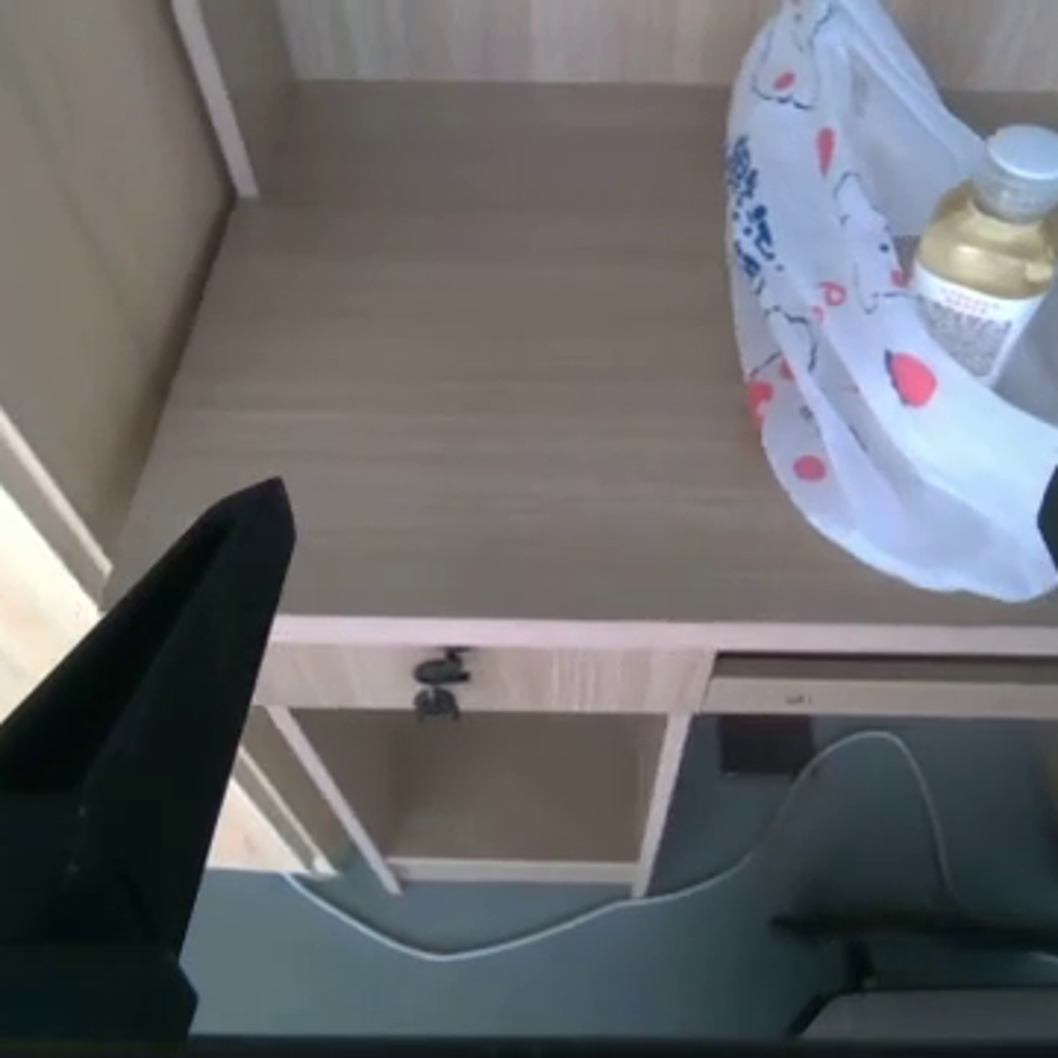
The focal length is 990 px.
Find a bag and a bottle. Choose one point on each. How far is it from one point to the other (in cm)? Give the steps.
Bag: at (915, 456), depth ~ 42.2 cm
Bottle: at (988, 260), depth ~ 39.2 cm
Offset across the image ~ 7.9 cm
Depth offset = 42.2 - 39.2 = 3.0 cm
Total distance = sqrt(offset across the image**2 + depth offset**2) = sqrt(7.9**2 + 3.0**2) = 8.5 cm
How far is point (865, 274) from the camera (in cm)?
40.9
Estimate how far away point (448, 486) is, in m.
0.479
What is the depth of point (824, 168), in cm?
44.5
